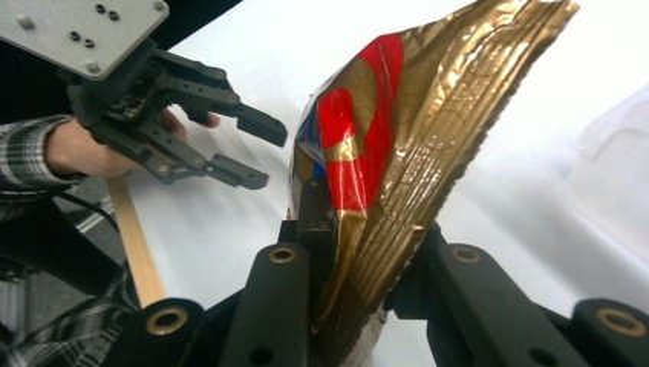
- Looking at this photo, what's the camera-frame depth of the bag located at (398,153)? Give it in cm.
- 7 centimeters.
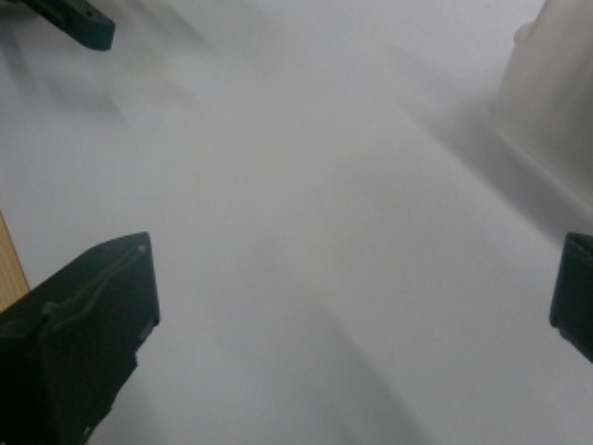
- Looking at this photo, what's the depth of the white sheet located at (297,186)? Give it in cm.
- 21 centimeters.
